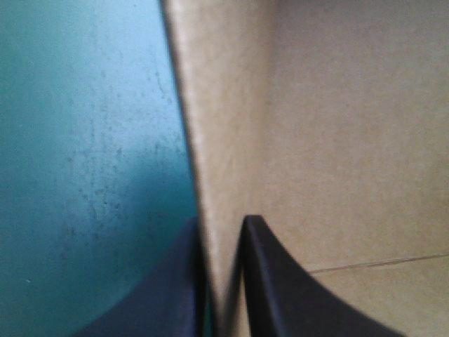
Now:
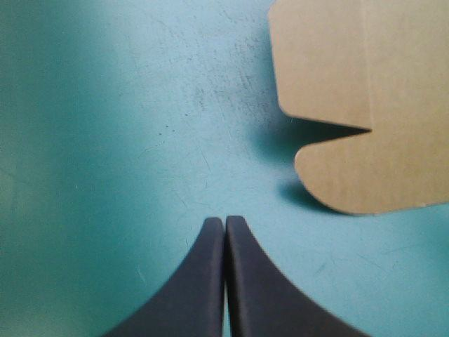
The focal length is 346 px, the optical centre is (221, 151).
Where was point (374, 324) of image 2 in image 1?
out of view
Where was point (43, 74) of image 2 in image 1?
out of view
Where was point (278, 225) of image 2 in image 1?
out of view
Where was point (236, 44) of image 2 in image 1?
[155, 144]
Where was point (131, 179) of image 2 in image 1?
out of view
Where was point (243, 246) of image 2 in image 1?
on the gripper
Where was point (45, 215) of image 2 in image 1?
out of view
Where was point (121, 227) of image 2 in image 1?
out of view
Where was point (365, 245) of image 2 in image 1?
out of view
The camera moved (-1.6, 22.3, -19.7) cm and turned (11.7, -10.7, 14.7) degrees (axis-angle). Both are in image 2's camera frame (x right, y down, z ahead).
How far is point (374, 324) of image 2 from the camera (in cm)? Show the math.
Match in image 1: out of view, so can't triangulate
Depth ≈ 34.9 cm
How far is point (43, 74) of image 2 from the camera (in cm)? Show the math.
Match in image 1: out of view, so can't triangulate
Depth ≈ 46.8 cm
